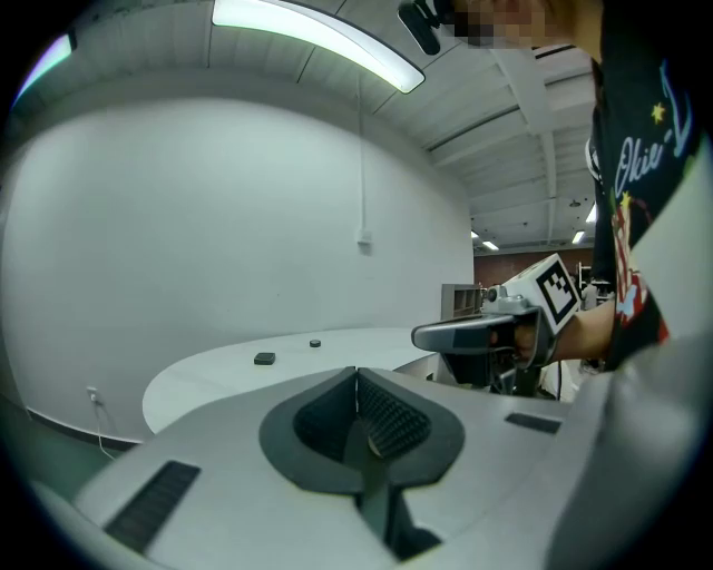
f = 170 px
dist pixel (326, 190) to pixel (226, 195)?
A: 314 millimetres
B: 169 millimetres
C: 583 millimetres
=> C
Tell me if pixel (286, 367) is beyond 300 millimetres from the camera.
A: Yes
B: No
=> A
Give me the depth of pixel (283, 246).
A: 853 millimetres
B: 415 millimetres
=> A
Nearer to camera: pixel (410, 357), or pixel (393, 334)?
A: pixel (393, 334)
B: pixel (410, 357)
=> B
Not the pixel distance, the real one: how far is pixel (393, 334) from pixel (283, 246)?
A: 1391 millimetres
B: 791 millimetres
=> B
